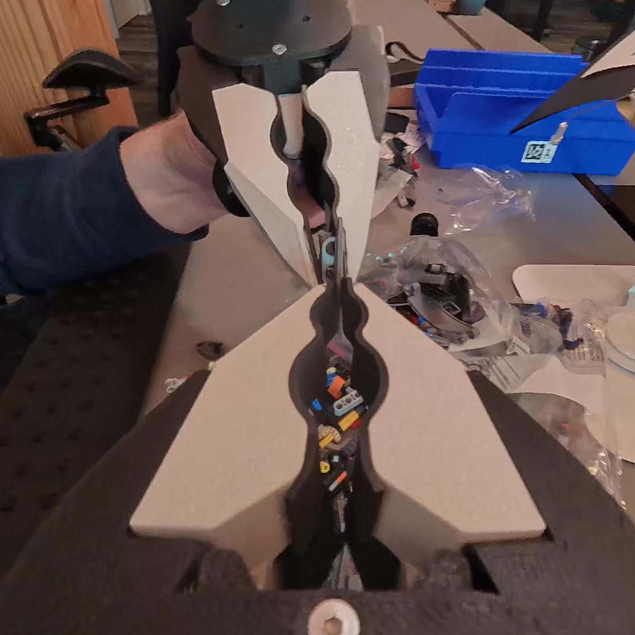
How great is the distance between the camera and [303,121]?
19.3cm

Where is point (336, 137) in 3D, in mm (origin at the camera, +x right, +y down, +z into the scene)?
(9, -72, 177)

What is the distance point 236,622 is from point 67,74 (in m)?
0.707

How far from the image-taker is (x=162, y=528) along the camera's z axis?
0.210 feet

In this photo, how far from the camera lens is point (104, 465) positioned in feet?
0.243

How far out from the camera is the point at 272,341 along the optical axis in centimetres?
10.4

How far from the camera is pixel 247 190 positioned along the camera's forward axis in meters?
0.169

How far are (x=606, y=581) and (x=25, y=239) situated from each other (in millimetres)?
414

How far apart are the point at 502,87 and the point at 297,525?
2.688 feet

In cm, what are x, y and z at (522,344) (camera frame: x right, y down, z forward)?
(13.6, 1.8, 27.9)

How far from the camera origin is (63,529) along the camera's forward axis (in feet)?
0.211

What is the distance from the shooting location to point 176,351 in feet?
1.200

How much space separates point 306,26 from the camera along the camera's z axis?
19.8cm

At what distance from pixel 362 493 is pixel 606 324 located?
0.277 meters

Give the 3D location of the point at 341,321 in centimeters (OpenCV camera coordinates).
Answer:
(0.8, 0.1, 13.4)

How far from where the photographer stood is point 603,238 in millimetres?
496
